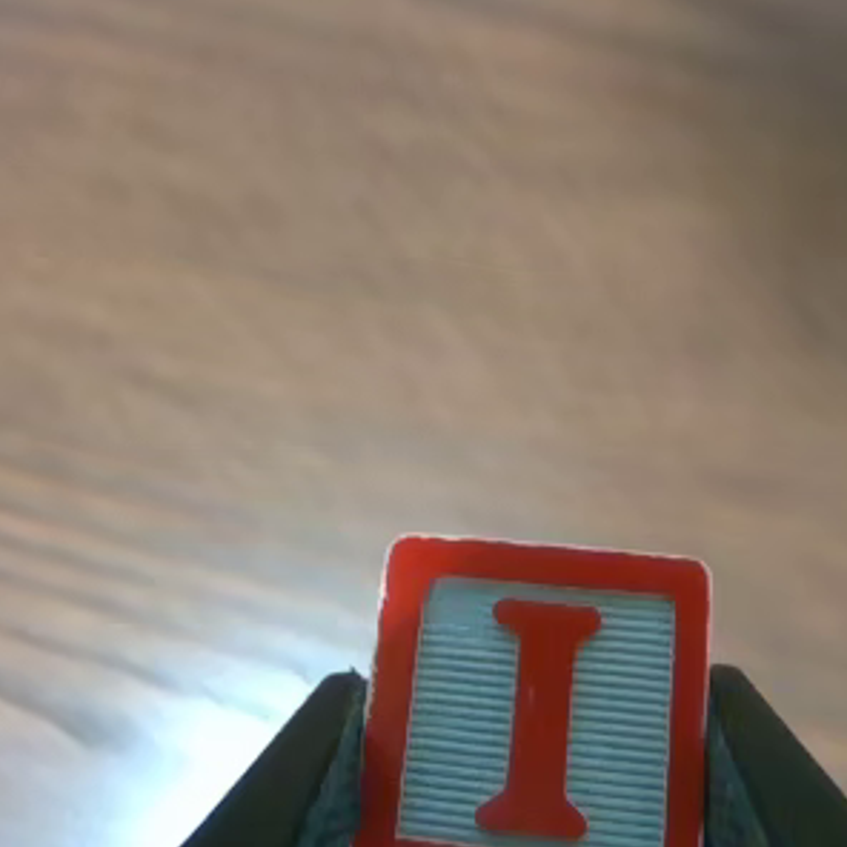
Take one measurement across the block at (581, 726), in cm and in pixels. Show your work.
True size ≈ 2.9 cm
Edge pixels: (370, 705), (703, 739)
Apparent size = √((703 − 370)² + (739 − 705)²) = 335 px
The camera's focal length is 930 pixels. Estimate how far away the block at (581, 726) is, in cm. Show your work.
Depth = focal length × true size ÷ apparent size = 930 × 2.9 ÷ 335 = 8.1 cm
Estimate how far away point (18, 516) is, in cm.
26.5
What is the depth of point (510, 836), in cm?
7.8
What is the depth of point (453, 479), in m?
0.253
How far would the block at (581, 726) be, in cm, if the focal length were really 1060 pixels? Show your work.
Depth = focal length × true size ÷ apparent size = 1060 × 2.9 ÷ 335 = 9.2 cm
